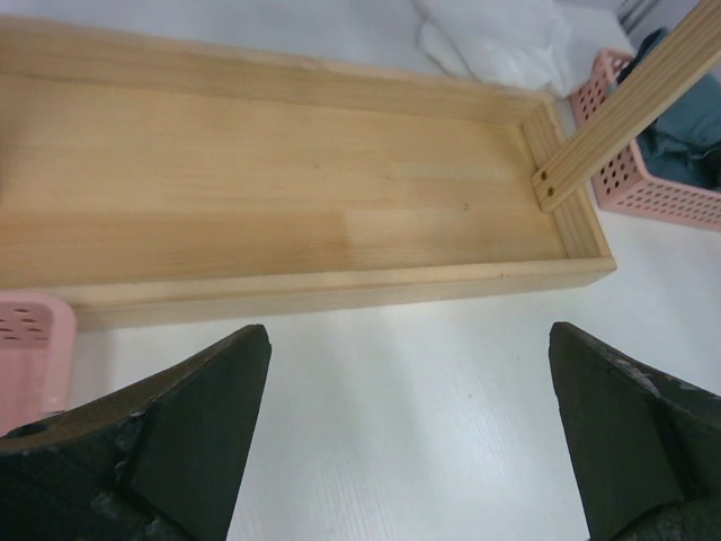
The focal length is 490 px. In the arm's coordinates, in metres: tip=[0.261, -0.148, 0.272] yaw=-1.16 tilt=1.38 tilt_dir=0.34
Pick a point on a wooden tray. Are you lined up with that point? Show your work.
Wooden tray: pixel (196, 180)
Where the gripper would land, going straight down: (283, 448)
Gap right in the picture ≈ -0.101 m
Gap up in the picture ≈ 0.211 m
Picture right, in the arm's axes = (cos(yaw), sin(yaw)) = (cos(-1.16), sin(-1.16)) = (0.399, -0.917)
Picture up, in the arm's axes = (-sin(yaw), cos(yaw)) = (0.917, 0.399)
Move = gap right × picture right + gap up × picture up = -0.101 × (0.399, -0.917) + 0.211 × (0.917, 0.399) = (0.153, 0.177) m
Target = tip + move = (0.261, -0.148) + (0.153, 0.177) = (0.414, 0.029) m
Distance to move = √(0.153² + 0.177²) = 0.234 m
Lined up (within 0.02 m)? 0.234 ≥ 0.02, so no
